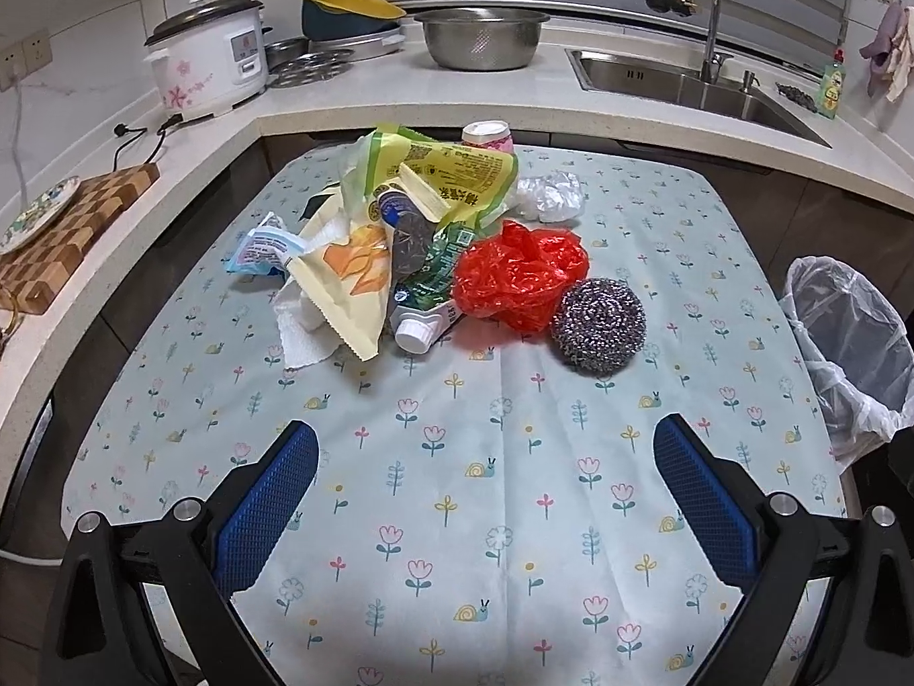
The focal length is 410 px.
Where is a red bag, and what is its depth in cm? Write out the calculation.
Position in the image: (512, 276)
Edges: (463, 254), (566, 288)
Apparent size = √((566 − 463)² + (288 − 254)²) = 108 px
Real size ≈ 8.1 cm
Distance from the camera = focal length × real size ÷ apparent size = 410 × 8.1 ÷ 108 = 30.8 cm
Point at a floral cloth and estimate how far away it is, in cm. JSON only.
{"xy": [489, 558], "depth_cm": 21.5}
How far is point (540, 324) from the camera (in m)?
0.32
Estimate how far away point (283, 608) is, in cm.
18.1
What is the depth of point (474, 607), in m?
0.19
